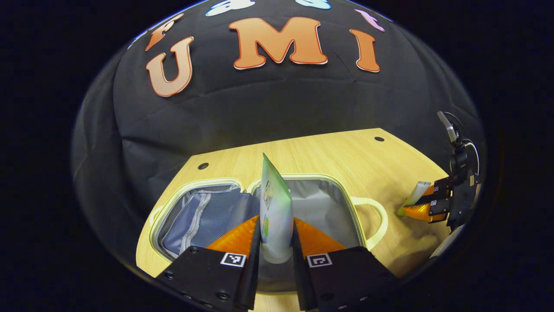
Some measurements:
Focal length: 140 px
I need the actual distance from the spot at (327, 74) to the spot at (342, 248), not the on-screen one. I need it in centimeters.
66.8 cm.

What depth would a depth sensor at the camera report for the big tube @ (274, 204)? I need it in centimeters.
10.7 cm.

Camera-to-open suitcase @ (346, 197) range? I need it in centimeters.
26.2 cm.

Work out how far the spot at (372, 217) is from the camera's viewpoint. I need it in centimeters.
25.6 cm.

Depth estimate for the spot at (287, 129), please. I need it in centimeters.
65.9 cm.

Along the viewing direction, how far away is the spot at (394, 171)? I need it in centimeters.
37.7 cm.

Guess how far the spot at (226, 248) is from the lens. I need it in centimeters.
7.4 cm.

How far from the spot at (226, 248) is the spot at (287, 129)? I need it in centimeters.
63.7 cm.

